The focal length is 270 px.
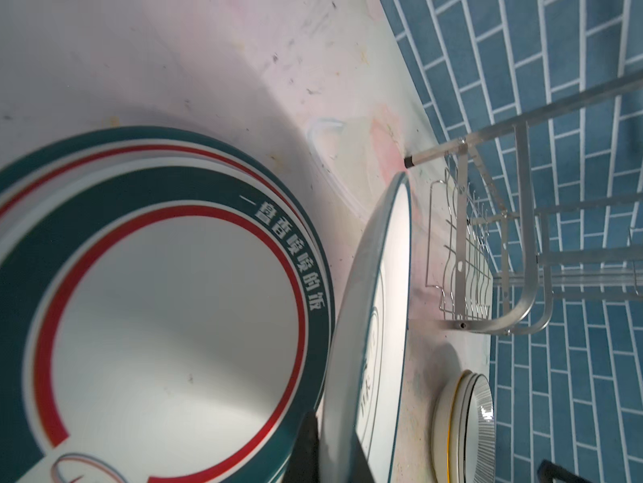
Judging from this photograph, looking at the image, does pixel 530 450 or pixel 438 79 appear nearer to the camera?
pixel 438 79

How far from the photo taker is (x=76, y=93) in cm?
13.6

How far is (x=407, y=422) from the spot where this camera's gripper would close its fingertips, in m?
0.332

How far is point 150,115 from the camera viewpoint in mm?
159

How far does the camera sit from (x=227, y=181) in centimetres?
16.2

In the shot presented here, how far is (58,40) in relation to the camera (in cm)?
13.4

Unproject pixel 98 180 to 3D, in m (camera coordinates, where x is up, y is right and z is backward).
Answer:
(0.024, -0.095, -0.118)

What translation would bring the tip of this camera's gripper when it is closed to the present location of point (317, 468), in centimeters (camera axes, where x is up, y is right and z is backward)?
(0.5, -0.3, 2.9)

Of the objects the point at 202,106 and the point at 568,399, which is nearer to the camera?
the point at 202,106

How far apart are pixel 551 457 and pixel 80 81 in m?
0.997

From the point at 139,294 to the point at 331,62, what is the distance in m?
0.276

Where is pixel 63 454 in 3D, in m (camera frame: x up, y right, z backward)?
(-0.079, -0.103, -0.104)

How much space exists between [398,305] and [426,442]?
12.93 inches

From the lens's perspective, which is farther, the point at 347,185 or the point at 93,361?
the point at 347,185

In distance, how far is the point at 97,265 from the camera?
120 mm

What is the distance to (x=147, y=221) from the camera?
136 mm

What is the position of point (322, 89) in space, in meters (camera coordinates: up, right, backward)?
(0.141, 0.001, -0.280)

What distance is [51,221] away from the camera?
0.348 ft

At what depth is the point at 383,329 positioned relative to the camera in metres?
0.170

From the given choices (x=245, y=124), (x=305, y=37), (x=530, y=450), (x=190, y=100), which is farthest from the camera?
(x=530, y=450)

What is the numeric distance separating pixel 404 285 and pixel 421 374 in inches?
10.42

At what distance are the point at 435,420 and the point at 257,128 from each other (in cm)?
44.5

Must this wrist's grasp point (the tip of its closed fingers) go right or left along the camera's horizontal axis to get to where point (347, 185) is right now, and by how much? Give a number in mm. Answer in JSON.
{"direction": "right", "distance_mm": 26}

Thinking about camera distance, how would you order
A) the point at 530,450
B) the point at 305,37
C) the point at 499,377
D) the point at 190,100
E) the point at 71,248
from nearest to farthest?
1. the point at 71,248
2. the point at 190,100
3. the point at 305,37
4. the point at 530,450
5. the point at 499,377

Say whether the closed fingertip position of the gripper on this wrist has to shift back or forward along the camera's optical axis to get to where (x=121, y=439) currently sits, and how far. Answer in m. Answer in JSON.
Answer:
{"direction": "forward", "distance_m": 0.030}

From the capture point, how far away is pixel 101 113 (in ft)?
0.467

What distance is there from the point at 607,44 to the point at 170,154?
22.46 inches
